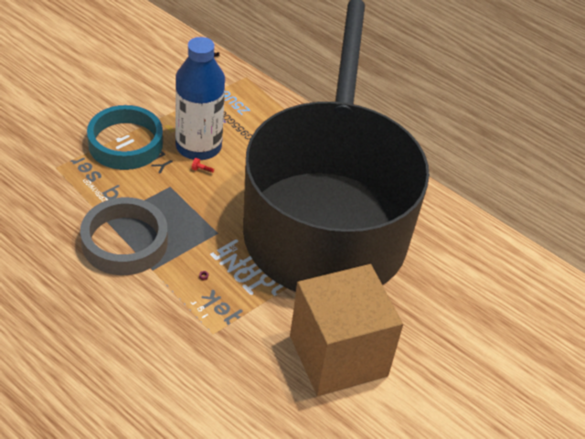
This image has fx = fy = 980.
- What's the depth to the bottle located at (199, 102) (centimeters)? Reply in plain English.
- Maybe 113.8 cm.
- The box located at (345, 329) is how far from the point at (21, 312) (centimeters)? Reply in plain English.
- roughly 34.8 cm
- Need to know the nearer one: the point at (408, 335) or the point at (577, 101). Reply in plain English.
- Closer: the point at (408, 335)
- Now find how far the bottle located at (199, 102) is from the point at (290, 293). In centimeters, please. Reply in plain English.
- Around 24.8 cm, point to point.
- Can you estimate how far the point at (577, 101) is from the point at (408, 335) (centimeters)? Reply in plain English.
- About 187.0 cm, straight-line.
- What's the depth to the box located at (345, 329) (centimeters)? Reply in plain English.
- It's roughly 93.8 cm from the lens.
